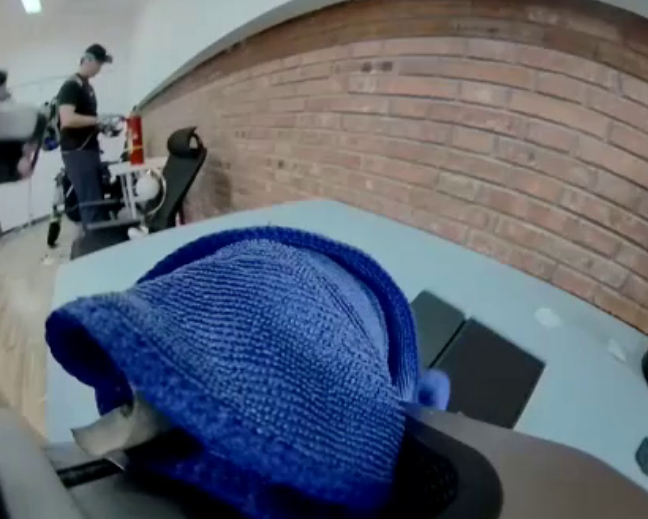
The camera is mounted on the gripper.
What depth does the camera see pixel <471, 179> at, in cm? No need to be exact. Around 51 cm.
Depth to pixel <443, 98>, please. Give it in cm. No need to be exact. Roughly 50 cm from the viewpoint.
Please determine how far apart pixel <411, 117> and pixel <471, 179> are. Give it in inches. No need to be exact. 9 in or so.
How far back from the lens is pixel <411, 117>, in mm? Maybe 575 mm.
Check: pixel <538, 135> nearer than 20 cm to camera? no
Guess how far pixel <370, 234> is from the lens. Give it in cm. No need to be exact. Somewhere near 59 cm.
